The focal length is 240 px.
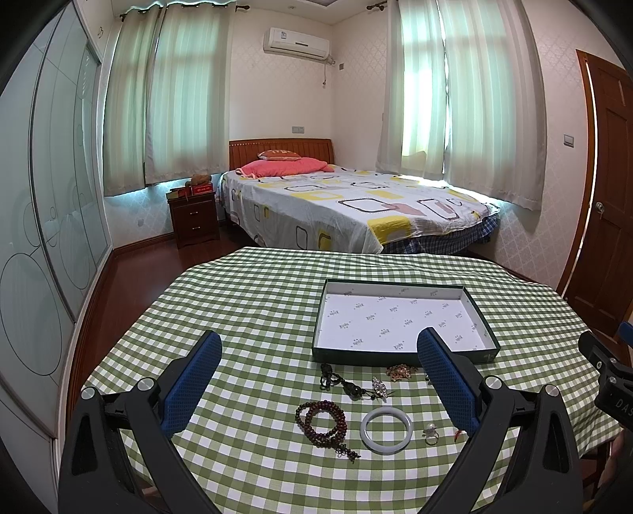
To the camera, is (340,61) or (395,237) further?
(340,61)

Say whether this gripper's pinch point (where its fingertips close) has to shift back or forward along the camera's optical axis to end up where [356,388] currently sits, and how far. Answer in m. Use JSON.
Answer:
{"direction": "forward", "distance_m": 0.175}

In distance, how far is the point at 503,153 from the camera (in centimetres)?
126.9

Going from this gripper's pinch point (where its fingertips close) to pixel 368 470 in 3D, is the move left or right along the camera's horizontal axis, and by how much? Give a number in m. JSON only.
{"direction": "right", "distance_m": 0.057}

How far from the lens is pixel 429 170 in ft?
6.054

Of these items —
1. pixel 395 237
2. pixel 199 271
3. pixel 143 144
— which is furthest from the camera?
pixel 143 144

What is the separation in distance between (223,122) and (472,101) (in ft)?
7.532

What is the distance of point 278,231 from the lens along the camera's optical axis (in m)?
1.325

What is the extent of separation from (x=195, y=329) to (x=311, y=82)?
3.188 m

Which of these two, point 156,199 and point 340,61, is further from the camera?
point 340,61

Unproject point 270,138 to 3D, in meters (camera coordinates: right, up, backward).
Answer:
(-0.576, 1.473, -2.510)

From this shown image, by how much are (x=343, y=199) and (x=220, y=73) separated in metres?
2.099

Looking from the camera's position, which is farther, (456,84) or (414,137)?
(414,137)

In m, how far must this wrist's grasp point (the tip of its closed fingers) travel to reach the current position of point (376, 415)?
0.235

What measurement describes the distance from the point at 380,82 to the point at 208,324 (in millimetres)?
2763

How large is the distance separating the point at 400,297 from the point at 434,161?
1779 millimetres

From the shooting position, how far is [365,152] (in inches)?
99.90

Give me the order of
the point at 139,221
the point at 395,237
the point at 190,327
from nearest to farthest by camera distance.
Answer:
the point at 190,327 → the point at 395,237 → the point at 139,221

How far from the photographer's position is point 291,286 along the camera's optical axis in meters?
0.570

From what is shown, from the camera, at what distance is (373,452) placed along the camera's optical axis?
0.736 feet

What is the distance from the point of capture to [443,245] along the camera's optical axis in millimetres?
1117

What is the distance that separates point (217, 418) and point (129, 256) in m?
2.432

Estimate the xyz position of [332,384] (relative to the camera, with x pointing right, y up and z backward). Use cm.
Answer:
(1.8, -17.7, -32.7)

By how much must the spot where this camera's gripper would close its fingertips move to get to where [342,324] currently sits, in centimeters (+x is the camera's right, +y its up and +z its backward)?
(4.3, -7.8, -31.6)

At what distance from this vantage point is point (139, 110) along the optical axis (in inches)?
56.68

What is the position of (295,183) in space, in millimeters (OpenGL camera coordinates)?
(-173, 569, -1633)

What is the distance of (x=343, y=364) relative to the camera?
0.361 metres
